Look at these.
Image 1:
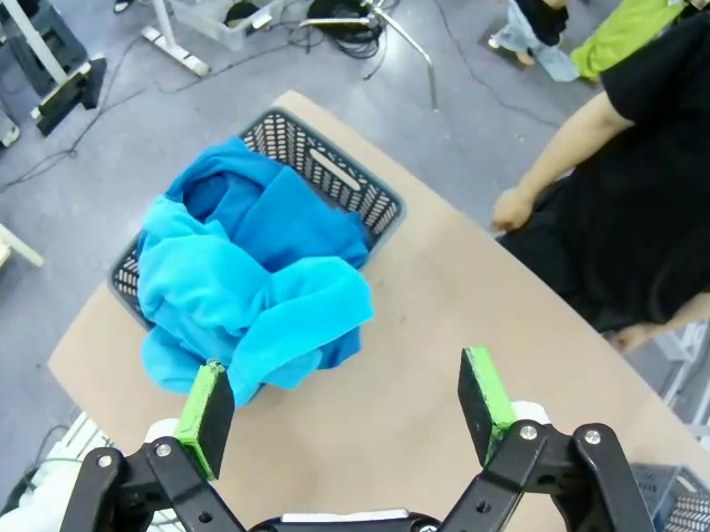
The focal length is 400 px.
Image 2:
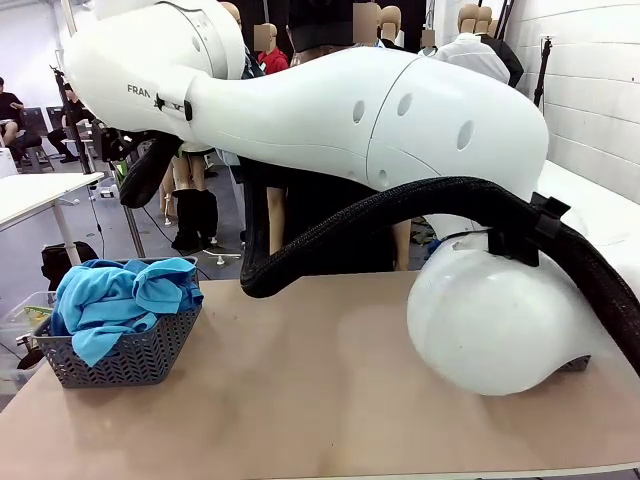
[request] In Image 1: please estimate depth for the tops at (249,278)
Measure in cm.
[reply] 36.4
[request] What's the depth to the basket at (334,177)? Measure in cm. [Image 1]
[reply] 52.5
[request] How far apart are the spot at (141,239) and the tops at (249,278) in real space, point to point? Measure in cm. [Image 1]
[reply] 15.7
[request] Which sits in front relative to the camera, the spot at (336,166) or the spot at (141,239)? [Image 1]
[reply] spot at (141,239)
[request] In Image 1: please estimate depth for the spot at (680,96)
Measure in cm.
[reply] 38.0
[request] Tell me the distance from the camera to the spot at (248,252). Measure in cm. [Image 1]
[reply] 40.9
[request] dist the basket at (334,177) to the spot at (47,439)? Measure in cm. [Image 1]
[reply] 154.8
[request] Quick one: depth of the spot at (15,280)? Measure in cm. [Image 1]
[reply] 127.5
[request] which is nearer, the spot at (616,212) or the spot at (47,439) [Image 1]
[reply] spot at (616,212)
